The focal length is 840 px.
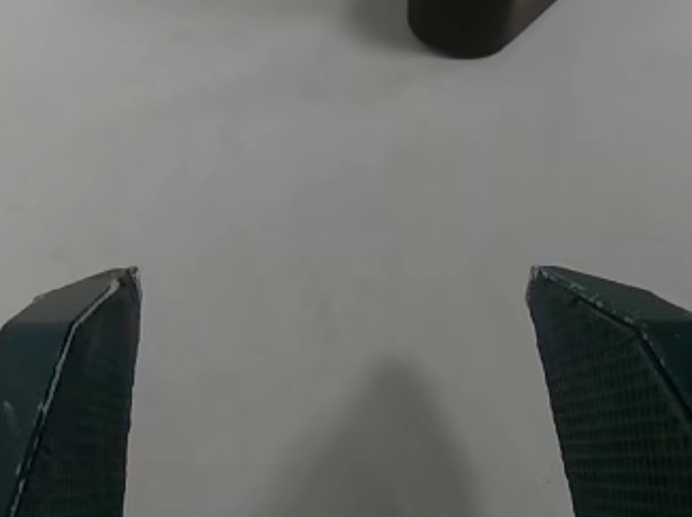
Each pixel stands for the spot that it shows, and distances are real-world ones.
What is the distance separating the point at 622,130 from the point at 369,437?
0.076m

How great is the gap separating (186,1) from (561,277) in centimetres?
11.6

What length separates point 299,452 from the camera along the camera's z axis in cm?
11.6

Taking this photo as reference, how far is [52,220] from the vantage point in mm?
143

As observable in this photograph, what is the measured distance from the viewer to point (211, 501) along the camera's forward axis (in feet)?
0.364

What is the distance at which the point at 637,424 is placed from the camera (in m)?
0.080

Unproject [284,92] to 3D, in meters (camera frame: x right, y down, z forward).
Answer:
(-0.012, -0.033, 0.163)

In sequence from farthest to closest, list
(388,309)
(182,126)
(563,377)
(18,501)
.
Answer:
(182,126) → (388,309) → (563,377) → (18,501)

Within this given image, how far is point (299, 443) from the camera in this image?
117 millimetres

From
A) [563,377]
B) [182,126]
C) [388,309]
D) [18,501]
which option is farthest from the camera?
[182,126]

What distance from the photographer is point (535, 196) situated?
0.475 ft

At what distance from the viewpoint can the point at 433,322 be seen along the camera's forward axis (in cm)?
12.9

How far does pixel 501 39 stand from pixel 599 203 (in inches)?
1.73

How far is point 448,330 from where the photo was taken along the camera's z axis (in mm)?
128

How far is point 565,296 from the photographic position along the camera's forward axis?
103 mm

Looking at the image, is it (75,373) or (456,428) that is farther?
(456,428)

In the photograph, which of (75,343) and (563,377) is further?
(563,377)

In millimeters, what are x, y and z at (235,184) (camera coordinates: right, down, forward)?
(-20, -13, 148)

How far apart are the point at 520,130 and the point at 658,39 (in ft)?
0.131

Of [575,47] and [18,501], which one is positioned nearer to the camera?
[18,501]

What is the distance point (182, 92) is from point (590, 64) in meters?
0.080

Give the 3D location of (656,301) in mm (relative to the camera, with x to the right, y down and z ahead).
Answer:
(32, 4, 91)

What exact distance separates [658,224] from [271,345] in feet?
0.215
